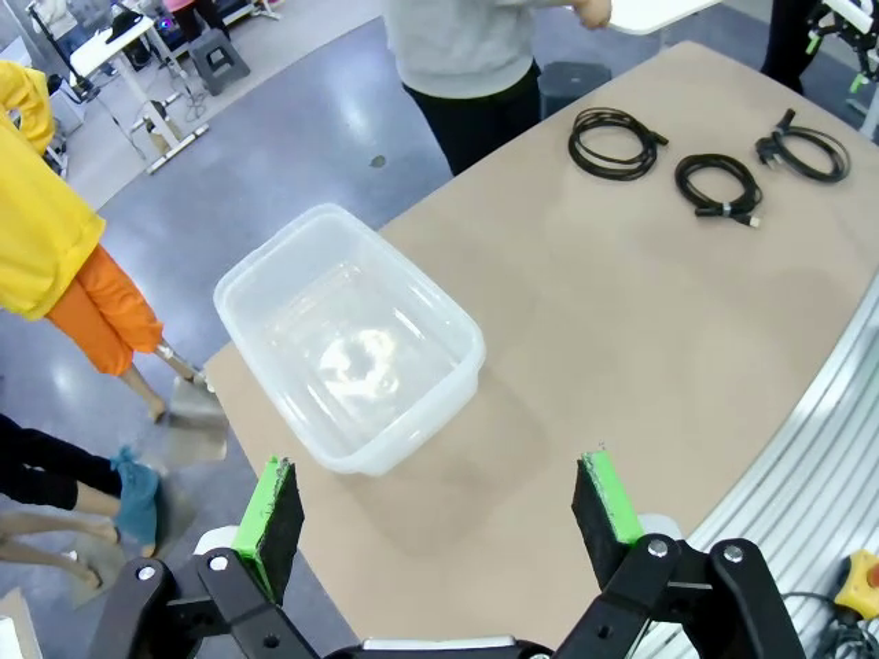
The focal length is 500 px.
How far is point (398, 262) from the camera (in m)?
0.565
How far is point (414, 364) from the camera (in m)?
0.619
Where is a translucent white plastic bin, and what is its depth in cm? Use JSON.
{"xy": [367, 357], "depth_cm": 63.7}
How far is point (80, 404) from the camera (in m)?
1.954
